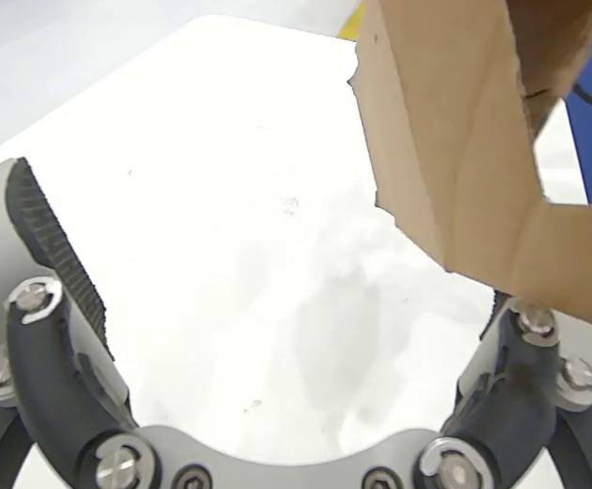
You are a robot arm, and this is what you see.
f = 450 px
**Question:** Which one is more in the foreground, the spot at <271, 49> or the spot at <164, 263>?
**Answer:** The spot at <164, 263> is closer.

**Question:** How far is the spot at <316, 467> from where the picture was taken, in centimetres?
**Answer:** That's 6.7 cm.

**Question:** which one is more distant the spot at <88, 4> or the spot at <149, 88>
**Answer:** The spot at <88, 4>, by depth.

